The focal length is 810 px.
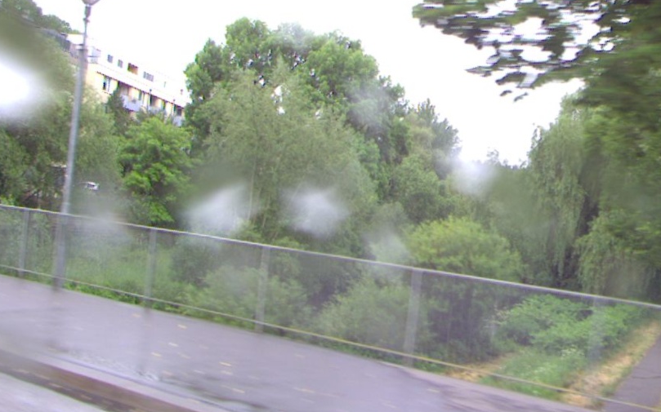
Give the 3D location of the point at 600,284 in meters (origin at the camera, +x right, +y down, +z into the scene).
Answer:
(17.04, 4.75, 49.18)

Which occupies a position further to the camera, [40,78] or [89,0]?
[40,78]

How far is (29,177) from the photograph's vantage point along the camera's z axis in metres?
53.9

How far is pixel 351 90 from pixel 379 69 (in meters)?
5.16

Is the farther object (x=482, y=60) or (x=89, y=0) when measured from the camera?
(x=89, y=0)

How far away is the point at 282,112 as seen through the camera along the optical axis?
2179 inches

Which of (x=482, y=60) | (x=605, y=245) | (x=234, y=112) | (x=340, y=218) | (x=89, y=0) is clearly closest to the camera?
(x=482, y=60)

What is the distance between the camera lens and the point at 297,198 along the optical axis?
55843mm

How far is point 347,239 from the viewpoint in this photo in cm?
5507

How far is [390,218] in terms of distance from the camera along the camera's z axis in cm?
6560

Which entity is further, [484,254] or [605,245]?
[605,245]

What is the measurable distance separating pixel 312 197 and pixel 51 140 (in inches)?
646

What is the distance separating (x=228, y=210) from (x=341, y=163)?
10657 millimetres

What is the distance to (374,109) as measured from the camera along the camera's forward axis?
264ft

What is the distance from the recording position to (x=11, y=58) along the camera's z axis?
5264 centimetres

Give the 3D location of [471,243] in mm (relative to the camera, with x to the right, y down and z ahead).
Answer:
(6182, 1583, 34696)

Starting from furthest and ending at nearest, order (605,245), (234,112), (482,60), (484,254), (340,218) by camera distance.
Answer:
(340,218) → (234,112) → (605,245) → (484,254) → (482,60)

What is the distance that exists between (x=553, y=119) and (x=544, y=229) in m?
7.17

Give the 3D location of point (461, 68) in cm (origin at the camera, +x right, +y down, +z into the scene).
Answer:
(149, -148, 899)

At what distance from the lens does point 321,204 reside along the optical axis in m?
49.0

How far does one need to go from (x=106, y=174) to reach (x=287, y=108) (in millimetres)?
13584

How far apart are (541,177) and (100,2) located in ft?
145

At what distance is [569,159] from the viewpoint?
54.4m
